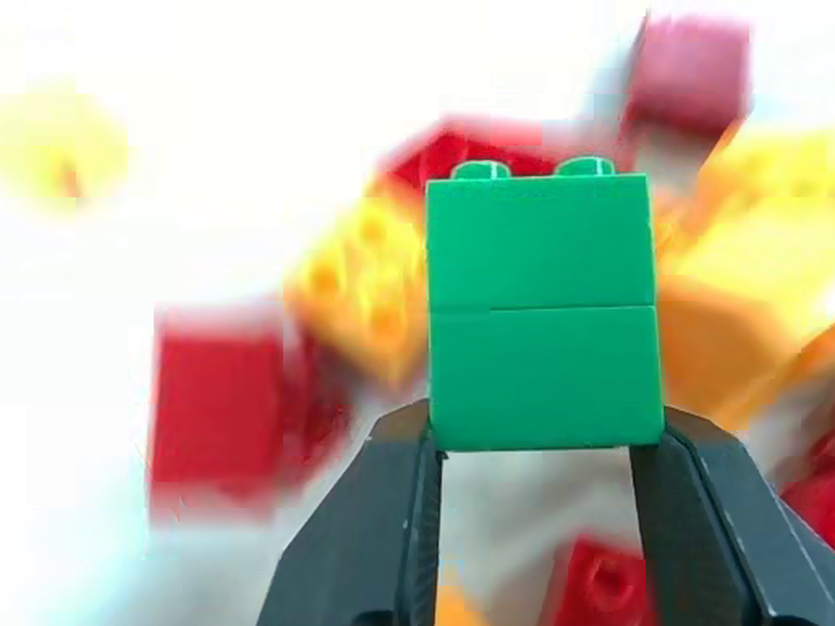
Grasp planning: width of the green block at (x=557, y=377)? 1.8 cm
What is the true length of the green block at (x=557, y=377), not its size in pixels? 3.0 cm
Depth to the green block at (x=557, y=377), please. 8.5 cm
